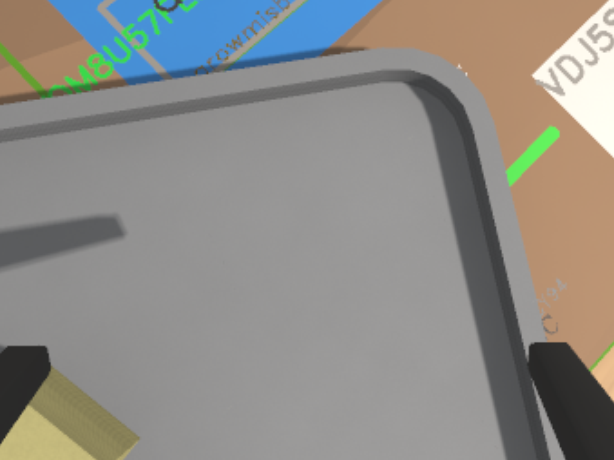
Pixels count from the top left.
What is the Euclidean distance between the spot at pixel (549,220) and the tray near (185,292)? Tell me briefly. -> About 0.115 m.
From this vantage point, how far off is the spot at pixel (131,189)? Tell me briefly. -> 0.193 m.
In this picture, how far from the camera is the tray near (185,292)? Tell me briefly. -> The camera is 0.190 m from the tray near (185,292).
Between the spot at pixel (131,189) and the spot at pixel (332,355), what's the distance? Tell me briefly. -> They're about 0.077 m apart.
I'm checking: the spot at pixel (35,281) further than 0.1 m from the camera? -> Yes
Distance from the spot at pixel (431,191) to the spot at pixel (35,281)? Tell me briefly. -> 0.119 m or so.
I need the actual distance from the spot at pixel (102,196) to the spot at pixel (116,334), not the on-screen one. Tell me briefly. -> Around 0.040 m, point to point.
